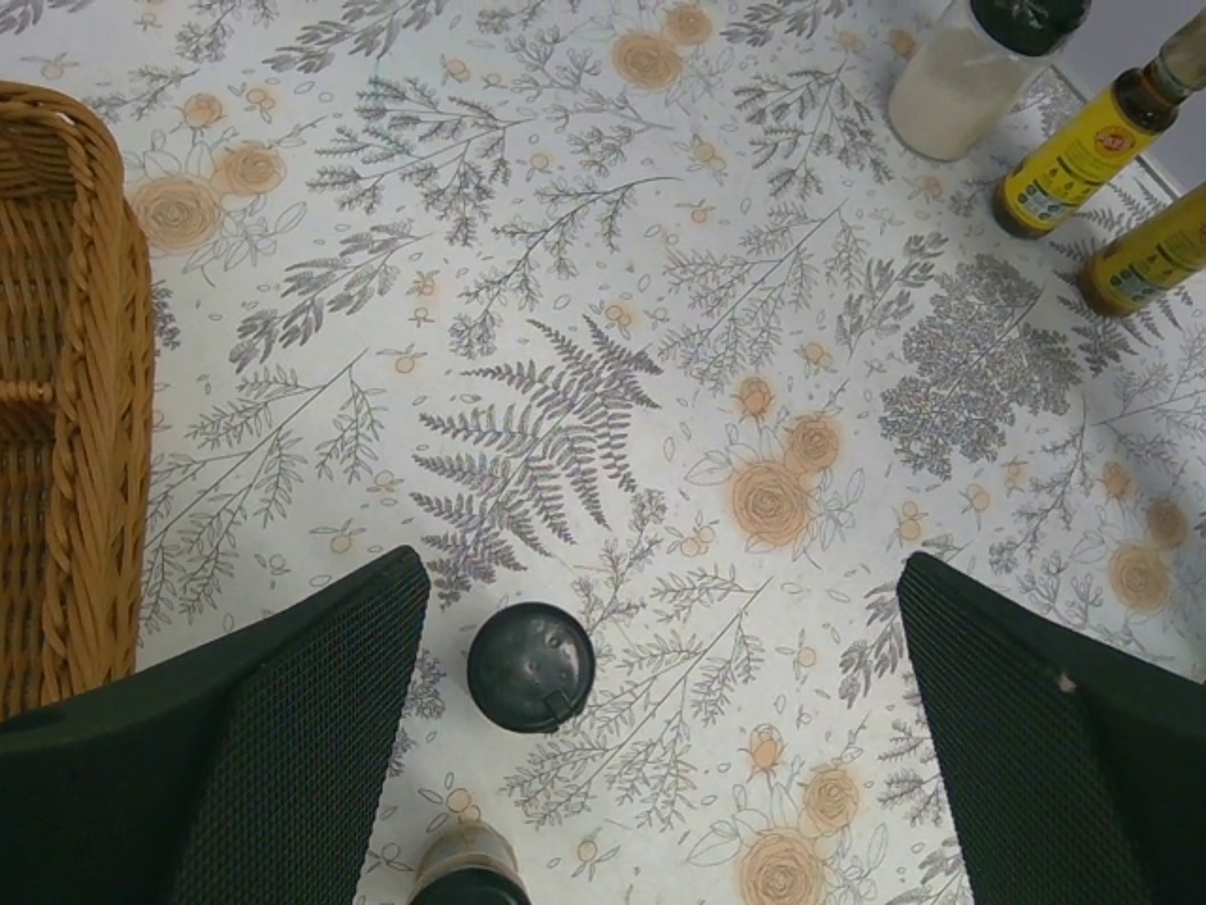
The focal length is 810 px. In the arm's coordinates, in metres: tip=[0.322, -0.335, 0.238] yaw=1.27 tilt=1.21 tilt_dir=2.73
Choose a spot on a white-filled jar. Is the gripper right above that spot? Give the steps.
White-filled jar: pixel (986, 51)
Spot straight below the gripper: (568, 635)
Gap right in the picture ≈ 0.208 m
Gap up in the picture ≈ 0.306 m
Picture right, in the arm's axes = (cos(yaw), sin(yaw)) = (cos(1.27), sin(1.27)) = (0.296, 0.955)
Picture up, in the arm's axes = (-sin(yaw), cos(yaw)) = (-0.955, 0.296)
Move = gap right * picture right + gap up * picture up = 0.208 * (0.296, 0.955) + 0.306 * (-0.955, 0.296) = (-0.231, 0.289) m
New position = tip + move = (0.322, -0.335) + (-0.231, 0.289) = (0.091, -0.046) m
Distance to move = sqrt((-0.231)^2 + 0.289^2) = 0.370 m
Lined up (within 0.02 m)? 0.370 >= 0.02, so no
